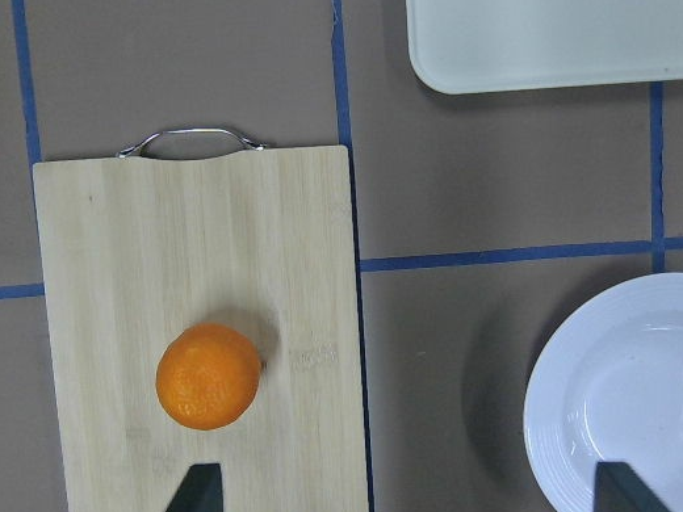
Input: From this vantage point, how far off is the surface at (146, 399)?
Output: 477 mm
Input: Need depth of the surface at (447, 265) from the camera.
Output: 475 mm
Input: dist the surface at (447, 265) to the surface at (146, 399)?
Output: 257 mm
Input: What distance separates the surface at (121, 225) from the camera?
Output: 465 mm
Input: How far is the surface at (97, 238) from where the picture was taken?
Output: 466 mm
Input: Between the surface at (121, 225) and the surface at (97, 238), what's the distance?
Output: 21 mm
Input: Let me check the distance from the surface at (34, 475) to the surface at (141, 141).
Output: 286 mm
